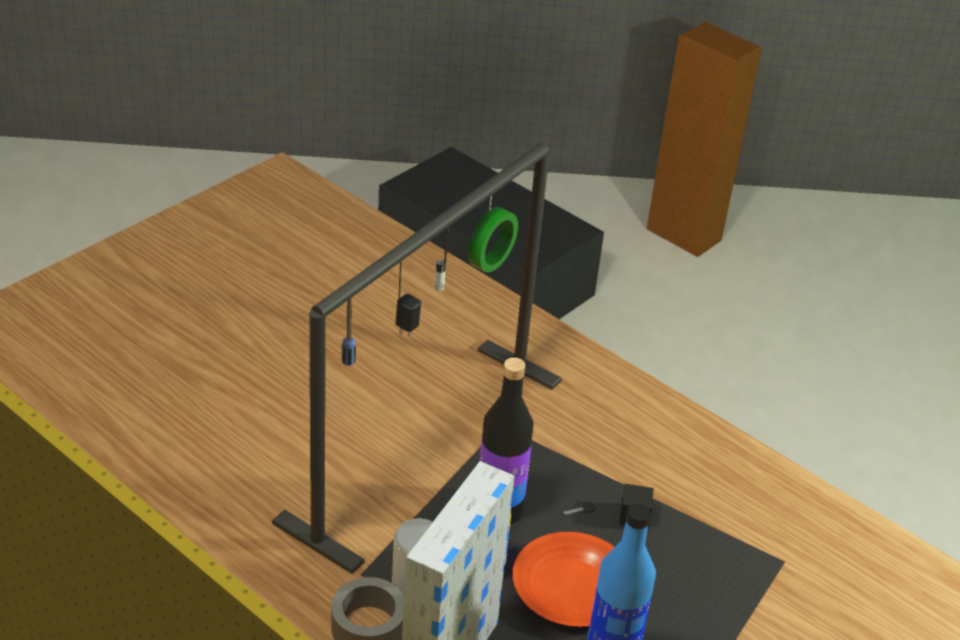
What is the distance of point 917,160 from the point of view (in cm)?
477.2

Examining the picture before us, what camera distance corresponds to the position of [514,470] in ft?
7.41

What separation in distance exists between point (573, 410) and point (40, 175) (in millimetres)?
2631

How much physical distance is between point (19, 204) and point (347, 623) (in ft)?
9.12

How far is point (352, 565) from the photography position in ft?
7.34

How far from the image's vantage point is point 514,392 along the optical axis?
7.175 feet

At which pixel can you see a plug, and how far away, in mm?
(408, 313), 2158 mm

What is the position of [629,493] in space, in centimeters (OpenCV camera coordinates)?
(23.4, 27.2, 234.2)

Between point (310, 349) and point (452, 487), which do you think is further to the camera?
point (452, 487)

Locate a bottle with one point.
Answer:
[624, 583]

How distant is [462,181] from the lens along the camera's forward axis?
4.33 meters

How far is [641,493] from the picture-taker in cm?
234.4

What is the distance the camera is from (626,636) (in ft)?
6.77

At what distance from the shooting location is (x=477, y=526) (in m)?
1.92

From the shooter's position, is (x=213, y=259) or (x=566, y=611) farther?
(x=213, y=259)

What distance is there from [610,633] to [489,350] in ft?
2.33

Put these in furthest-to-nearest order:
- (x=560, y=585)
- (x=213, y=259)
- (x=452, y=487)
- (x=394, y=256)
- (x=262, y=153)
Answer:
(x=262, y=153) → (x=213, y=259) → (x=452, y=487) → (x=560, y=585) → (x=394, y=256)

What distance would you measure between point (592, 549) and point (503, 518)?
1.050 ft

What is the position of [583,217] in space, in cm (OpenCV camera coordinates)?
(32.1, -31.8, 464.1)
